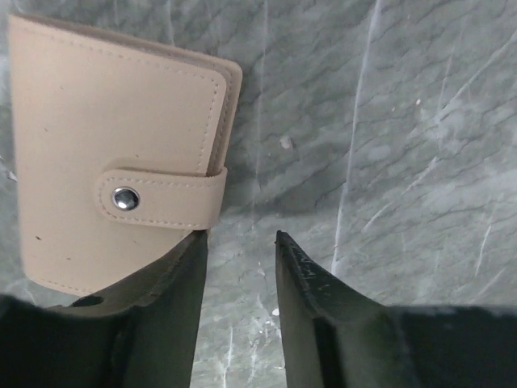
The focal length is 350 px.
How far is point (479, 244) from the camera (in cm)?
17.5
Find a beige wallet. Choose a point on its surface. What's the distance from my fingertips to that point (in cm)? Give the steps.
Where the fingertips would meet: at (240, 237), depth ~ 14.9 cm
Beige wallet: at (123, 100), depth ~ 11.6 cm
Ahead = object depth - fingertip depth = 11.6 - 14.9 = -3.3 cm
Right of the fingertips ~ -3.8 cm
Down from the fingertips ~ -4.9 cm
Straight-line distance = sqrt(ahead**2 + right**2 + down**2) = sqrt((-3.3)**2 + (-3.8)**2 + (-4.9)**2) = 7.0 cm
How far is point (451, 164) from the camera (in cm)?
15.5
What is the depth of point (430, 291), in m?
0.188
